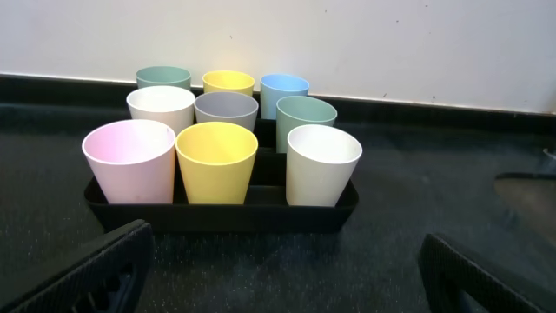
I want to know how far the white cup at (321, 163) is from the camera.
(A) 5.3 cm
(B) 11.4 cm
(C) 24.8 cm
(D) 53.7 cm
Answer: C
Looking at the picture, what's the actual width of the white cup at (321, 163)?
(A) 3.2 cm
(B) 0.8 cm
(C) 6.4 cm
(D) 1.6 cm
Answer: C
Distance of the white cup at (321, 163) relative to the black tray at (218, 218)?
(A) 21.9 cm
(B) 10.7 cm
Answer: B
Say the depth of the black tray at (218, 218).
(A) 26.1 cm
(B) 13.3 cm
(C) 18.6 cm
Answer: A
